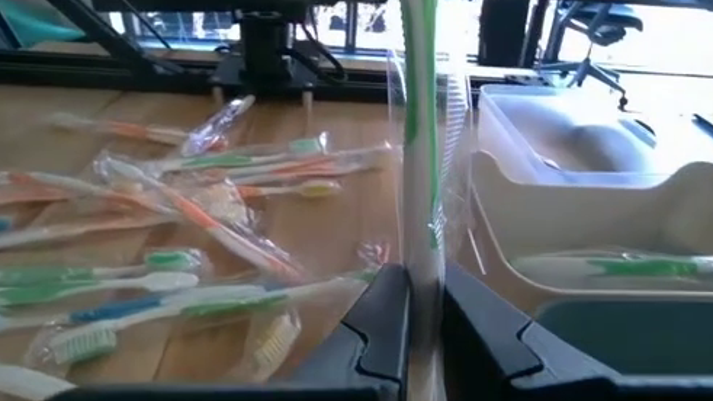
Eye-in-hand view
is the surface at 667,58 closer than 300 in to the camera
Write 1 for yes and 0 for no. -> 1
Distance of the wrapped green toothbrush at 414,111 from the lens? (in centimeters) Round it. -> 9
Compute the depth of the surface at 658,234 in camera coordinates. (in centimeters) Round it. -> 35
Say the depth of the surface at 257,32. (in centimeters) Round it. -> 55
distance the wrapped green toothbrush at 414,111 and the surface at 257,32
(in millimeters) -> 511
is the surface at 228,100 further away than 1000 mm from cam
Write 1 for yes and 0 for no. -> 0
